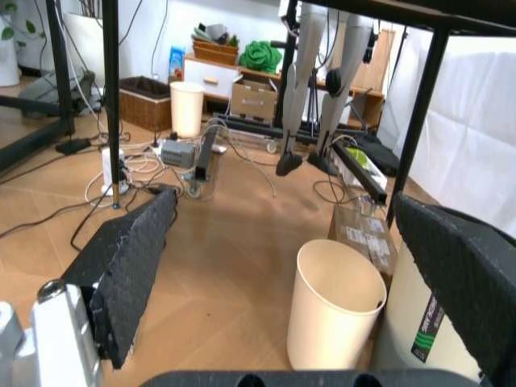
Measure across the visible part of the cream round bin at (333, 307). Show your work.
Physical size ≈ 20.0 cm
Endpoints: (292, 302), (378, 313)
Size in pixels = √((378 - 292)² + (313 - 302)²) = 87 px
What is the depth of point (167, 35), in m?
2.439
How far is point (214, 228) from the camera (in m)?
1.176
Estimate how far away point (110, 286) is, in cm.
7.3
